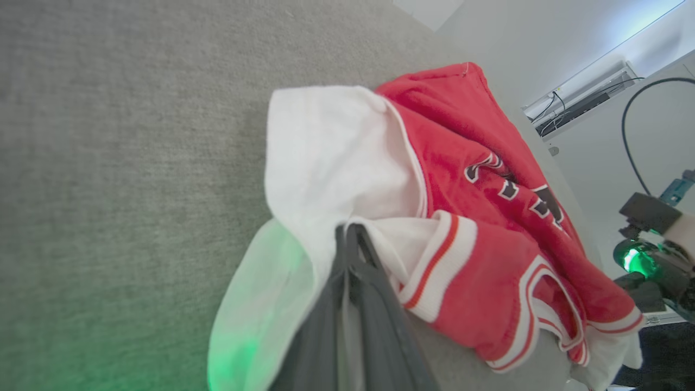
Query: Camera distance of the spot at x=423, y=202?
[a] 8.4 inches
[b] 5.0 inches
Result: [b] 5.0 inches
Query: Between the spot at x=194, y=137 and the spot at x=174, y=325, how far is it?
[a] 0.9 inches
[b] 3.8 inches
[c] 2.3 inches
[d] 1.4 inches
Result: [c] 2.3 inches
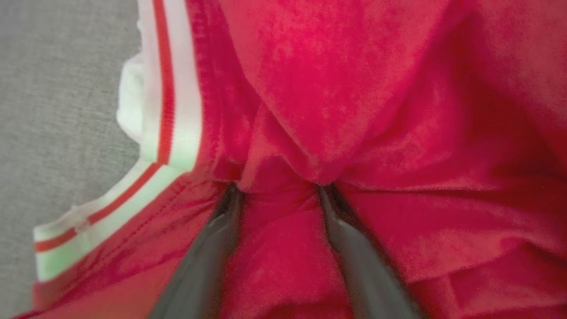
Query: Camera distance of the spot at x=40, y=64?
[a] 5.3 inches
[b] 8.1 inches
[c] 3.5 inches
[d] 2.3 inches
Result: [c] 3.5 inches
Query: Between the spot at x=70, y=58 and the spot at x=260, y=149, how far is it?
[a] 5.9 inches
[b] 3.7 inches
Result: [b] 3.7 inches
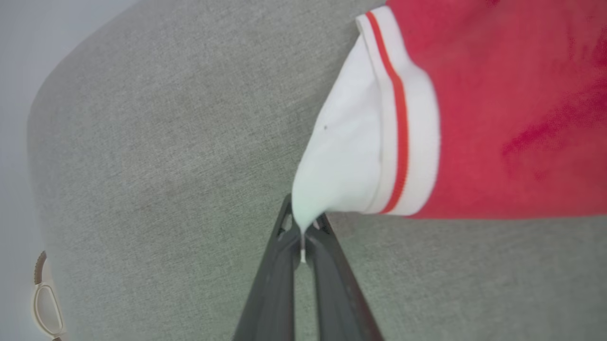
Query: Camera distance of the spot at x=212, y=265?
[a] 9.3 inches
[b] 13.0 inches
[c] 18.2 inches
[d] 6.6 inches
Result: [d] 6.6 inches
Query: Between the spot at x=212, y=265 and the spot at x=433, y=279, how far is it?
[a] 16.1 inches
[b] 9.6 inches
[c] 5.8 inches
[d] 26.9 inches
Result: [c] 5.8 inches
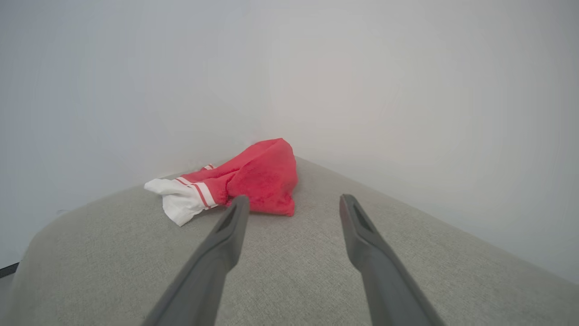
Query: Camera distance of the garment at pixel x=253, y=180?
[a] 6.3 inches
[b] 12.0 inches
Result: [b] 12.0 inches
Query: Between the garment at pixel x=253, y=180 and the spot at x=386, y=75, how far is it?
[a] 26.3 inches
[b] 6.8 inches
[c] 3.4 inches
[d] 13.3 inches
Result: [d] 13.3 inches
